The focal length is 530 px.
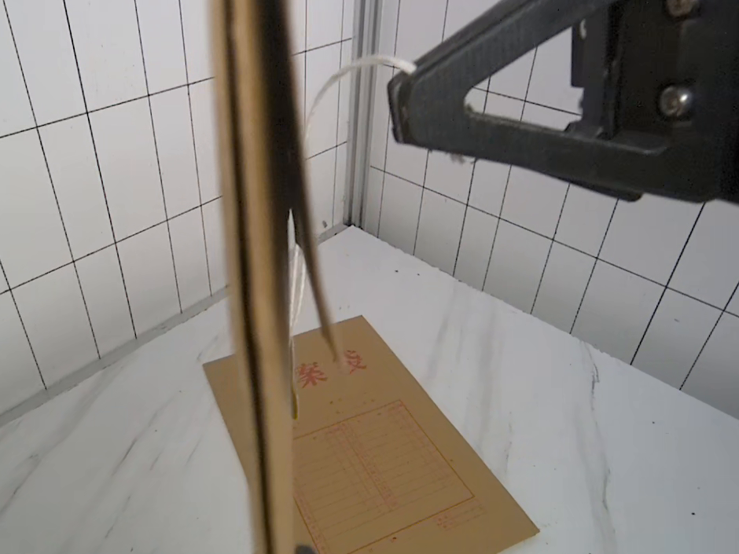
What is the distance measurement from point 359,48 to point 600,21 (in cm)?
72.5

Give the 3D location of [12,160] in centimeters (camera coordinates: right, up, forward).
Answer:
(-36.5, 11.2, 47.9)

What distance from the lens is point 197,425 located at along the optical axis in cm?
57.5

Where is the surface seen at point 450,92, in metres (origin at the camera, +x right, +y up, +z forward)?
(0.018, 0.043, 0.137)

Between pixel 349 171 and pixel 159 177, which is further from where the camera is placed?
pixel 349 171

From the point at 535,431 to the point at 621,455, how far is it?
84 millimetres

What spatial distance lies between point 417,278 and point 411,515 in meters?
0.380

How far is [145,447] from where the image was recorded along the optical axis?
0.540m

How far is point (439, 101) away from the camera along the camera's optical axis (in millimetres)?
137

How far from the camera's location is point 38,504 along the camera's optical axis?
469 mm

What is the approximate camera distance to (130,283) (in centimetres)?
65.9

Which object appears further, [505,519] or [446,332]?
[446,332]

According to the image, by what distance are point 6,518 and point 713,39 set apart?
23.49 inches

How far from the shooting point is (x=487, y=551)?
521mm

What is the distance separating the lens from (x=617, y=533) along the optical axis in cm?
55.9

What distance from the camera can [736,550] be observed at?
56.4cm

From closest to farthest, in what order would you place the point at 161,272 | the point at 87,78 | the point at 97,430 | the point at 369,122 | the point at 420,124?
1. the point at 420,124
2. the point at 87,78
3. the point at 97,430
4. the point at 161,272
5. the point at 369,122
